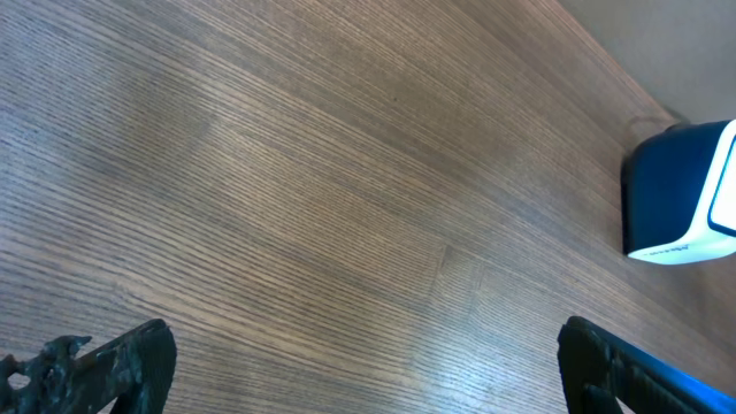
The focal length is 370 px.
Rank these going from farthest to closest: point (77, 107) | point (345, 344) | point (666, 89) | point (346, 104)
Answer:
1. point (666, 89)
2. point (346, 104)
3. point (345, 344)
4. point (77, 107)

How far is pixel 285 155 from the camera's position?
0.688 feet

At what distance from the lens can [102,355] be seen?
0.237 ft

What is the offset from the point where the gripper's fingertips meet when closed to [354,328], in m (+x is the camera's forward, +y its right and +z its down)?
(0.118, -0.007, 0.035)

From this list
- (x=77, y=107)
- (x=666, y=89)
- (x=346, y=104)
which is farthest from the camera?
(x=666, y=89)

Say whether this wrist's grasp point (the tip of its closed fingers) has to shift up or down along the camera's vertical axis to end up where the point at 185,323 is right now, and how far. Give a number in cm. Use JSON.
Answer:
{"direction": "down", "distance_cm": 2.1}

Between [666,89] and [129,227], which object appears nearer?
[129,227]

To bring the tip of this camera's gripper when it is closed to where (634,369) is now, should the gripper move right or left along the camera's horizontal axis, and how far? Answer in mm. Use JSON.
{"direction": "right", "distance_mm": 51}

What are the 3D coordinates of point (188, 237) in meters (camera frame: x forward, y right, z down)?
(0.181, -0.088, 0.014)

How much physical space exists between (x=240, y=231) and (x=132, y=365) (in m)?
0.120

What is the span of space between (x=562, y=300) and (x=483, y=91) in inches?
7.06

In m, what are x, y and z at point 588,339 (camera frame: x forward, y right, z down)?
(0.082, 0.049, 0.029)

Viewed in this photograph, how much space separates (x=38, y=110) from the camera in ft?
0.527

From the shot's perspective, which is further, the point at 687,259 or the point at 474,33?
the point at 687,259

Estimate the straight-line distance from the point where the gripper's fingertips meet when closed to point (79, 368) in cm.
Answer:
5.9

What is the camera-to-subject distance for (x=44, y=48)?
0.165 metres

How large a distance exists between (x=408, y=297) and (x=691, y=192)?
25.3 centimetres

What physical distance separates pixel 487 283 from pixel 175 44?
0.792 ft

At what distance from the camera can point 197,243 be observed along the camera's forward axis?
182 mm

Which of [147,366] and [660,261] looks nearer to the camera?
[147,366]

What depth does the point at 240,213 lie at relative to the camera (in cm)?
19.4

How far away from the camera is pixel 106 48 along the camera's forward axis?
6.94 inches

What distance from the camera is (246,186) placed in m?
0.197

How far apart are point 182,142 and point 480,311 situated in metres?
0.212

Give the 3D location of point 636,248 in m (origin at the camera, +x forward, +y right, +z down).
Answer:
(0.331, 0.240, 0.037)

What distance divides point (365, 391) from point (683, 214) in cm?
29.0

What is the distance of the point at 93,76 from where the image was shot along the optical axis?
0.172 meters
